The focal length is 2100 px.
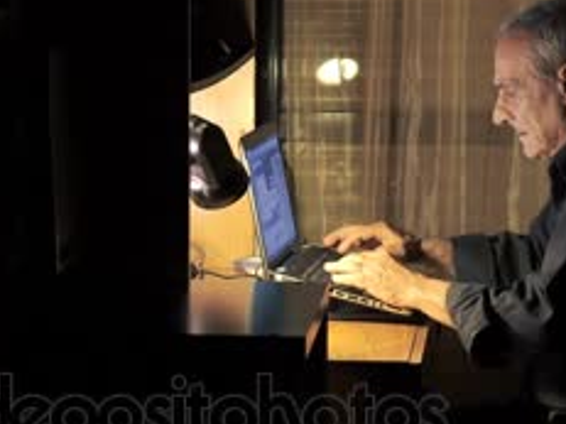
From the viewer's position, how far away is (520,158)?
5.84 metres

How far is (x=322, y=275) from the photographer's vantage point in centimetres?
455

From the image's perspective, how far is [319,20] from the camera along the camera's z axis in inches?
231

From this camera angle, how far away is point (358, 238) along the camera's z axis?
490 centimetres

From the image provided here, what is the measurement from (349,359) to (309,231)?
1.93 meters

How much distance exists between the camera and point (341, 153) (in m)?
5.92

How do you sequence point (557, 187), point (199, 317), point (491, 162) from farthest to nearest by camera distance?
1. point (491, 162)
2. point (557, 187)
3. point (199, 317)

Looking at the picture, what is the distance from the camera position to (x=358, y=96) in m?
5.90

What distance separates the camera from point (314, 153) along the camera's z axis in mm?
5915

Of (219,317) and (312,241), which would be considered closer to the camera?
(219,317)

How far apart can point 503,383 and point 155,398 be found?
2586mm

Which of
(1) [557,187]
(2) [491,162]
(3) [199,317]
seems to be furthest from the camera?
(2) [491,162]

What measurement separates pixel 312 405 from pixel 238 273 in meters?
1.43

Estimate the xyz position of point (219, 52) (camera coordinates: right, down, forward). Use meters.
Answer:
(-0.14, -0.34, 4.52)

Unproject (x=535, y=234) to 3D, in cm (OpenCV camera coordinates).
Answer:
(56, 5, 471)

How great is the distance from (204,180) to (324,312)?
0.91 metres

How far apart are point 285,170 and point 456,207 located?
1067mm

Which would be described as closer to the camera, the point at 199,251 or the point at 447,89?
the point at 199,251

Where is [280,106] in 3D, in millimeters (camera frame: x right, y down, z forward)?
(-7, -296, 5911)

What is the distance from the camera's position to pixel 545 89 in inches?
176

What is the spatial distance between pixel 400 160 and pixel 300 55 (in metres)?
0.41

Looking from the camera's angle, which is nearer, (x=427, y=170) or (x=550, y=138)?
(x=550, y=138)

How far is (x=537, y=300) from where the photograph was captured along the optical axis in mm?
4112
